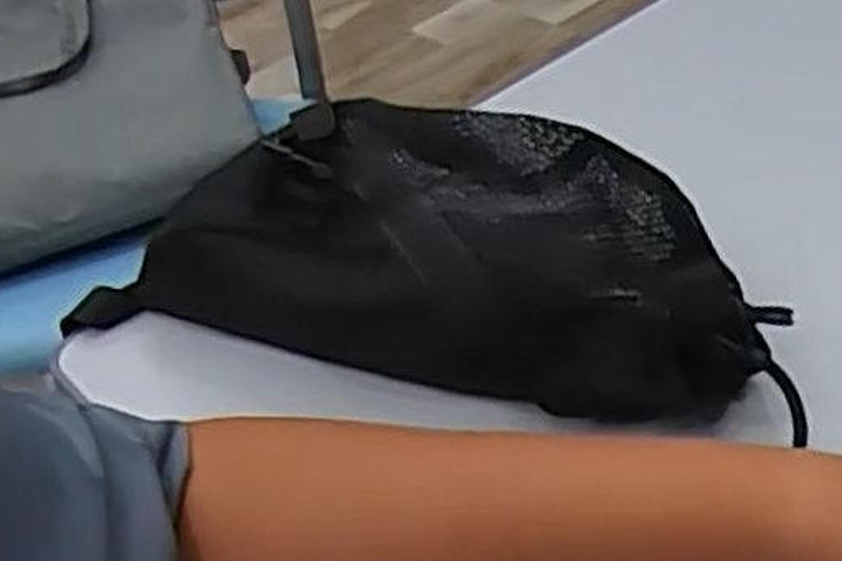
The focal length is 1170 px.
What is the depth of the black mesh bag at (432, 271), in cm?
52.3
